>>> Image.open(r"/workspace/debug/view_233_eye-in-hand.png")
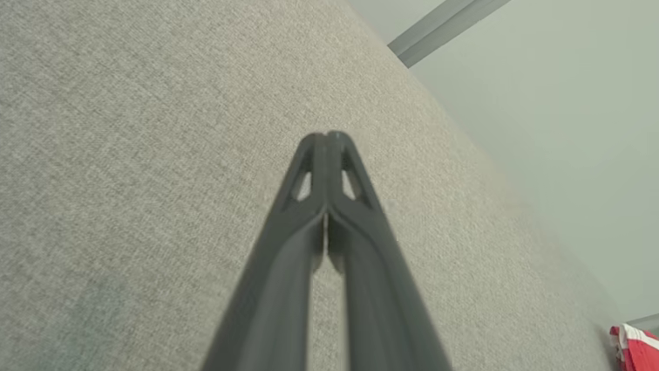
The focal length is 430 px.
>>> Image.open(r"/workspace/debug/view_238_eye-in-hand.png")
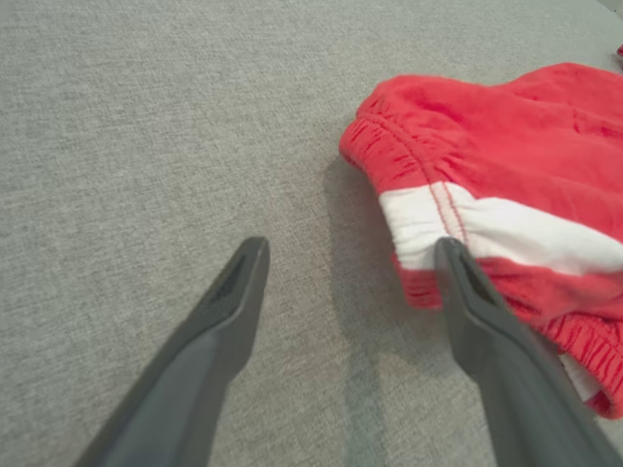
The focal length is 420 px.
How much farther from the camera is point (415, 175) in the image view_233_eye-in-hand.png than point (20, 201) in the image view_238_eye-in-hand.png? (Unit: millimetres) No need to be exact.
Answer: 192
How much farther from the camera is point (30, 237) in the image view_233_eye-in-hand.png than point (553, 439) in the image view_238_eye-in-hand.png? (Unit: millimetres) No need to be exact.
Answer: 76
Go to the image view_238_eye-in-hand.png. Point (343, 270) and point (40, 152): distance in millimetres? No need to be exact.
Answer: 112
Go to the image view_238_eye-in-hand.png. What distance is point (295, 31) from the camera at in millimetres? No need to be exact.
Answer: 223
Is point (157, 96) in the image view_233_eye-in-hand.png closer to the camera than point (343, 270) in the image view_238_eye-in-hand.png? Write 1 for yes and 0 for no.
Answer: 0
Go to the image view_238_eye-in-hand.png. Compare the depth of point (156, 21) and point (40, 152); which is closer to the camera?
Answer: point (40, 152)
